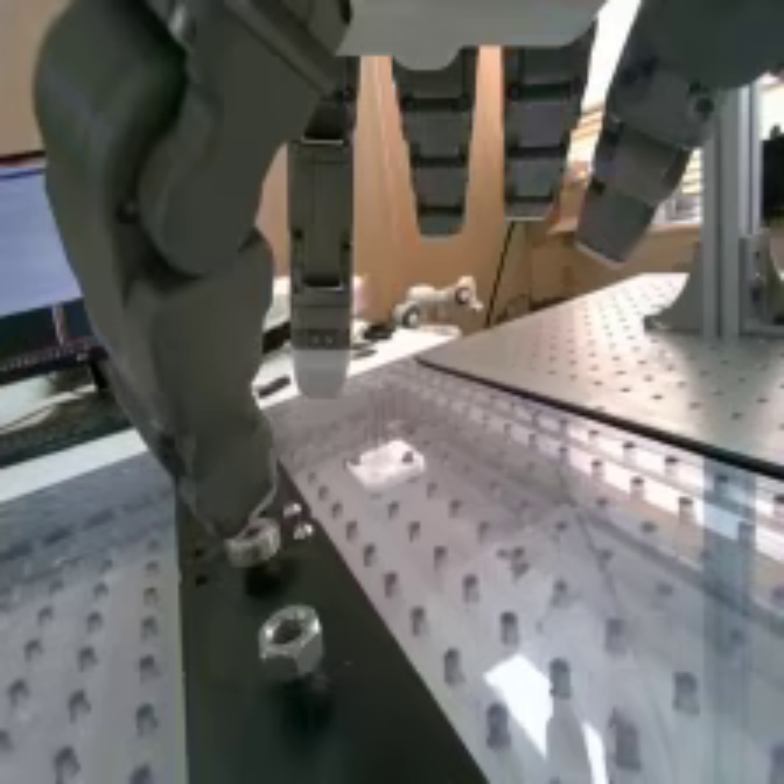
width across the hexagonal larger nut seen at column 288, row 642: 0.019 metres
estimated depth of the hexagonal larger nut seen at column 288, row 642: 0.154 metres
